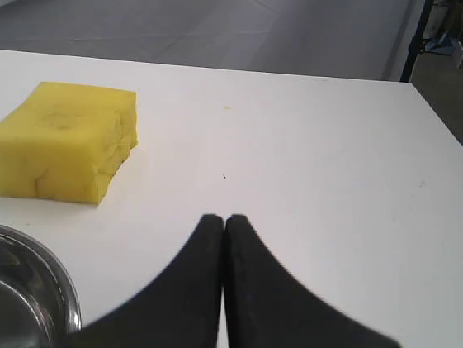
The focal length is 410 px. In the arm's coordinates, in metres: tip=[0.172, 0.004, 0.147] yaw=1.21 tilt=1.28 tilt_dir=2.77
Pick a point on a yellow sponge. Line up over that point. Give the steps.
Yellow sponge: pixel (60, 147)
Where the gripper would land: below the picture
Error right in the picture ≈ -0.132 m
Error up in the picture ≈ 0.216 m
Picture right, in the arm's axes = (cos(yaw), sin(yaw)) = (cos(1.21), sin(1.21)) = (0.353, 0.936)
Picture up, in the arm's axes = (-sin(yaw), cos(yaw)) = (-0.936, 0.353)
Move = error right × picture right + error up × picture up = -0.132 × (0.353, 0.936) + 0.216 × (-0.936, 0.353) = (-0.249, -0.047) m
Goal = tip + move = (0.172, 0.004) + (-0.249, -0.047) = (-0.077, -0.043) m
Length of the move = √((-0.249)² + (-0.047)²) = 0.253 m
Lined up before the move (within 0.02 m)? 0.253 ≥ 0.02, so no
